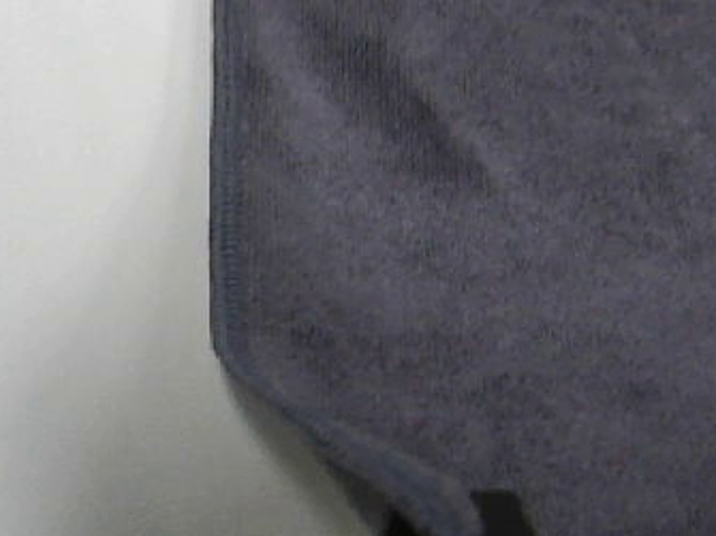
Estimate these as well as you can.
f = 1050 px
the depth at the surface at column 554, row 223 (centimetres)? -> Around 23.6 cm.
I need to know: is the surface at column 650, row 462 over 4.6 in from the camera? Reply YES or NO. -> YES
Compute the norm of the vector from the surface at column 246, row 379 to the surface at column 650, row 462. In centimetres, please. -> Somewhere around 8.4 cm.
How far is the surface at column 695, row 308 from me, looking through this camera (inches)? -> I'd say 9.1 in.
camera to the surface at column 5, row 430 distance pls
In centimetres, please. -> Depth: 19.8 cm.
